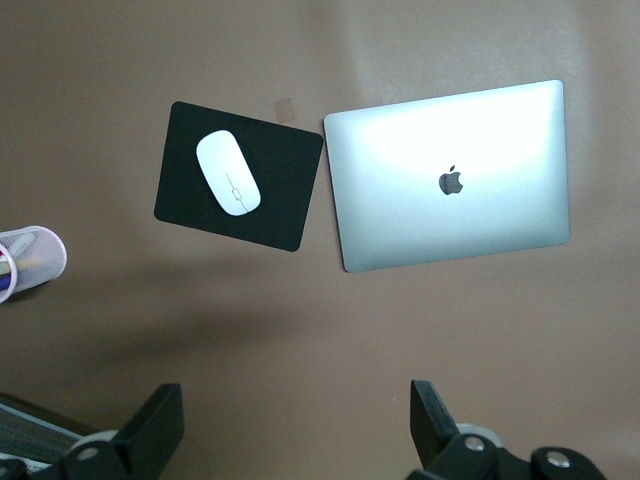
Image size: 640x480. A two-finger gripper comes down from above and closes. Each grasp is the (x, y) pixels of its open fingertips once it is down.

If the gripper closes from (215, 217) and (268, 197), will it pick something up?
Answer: No

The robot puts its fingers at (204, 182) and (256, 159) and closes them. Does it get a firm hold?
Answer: Yes

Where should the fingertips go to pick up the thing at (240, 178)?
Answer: [[206, 185], [256, 162]]

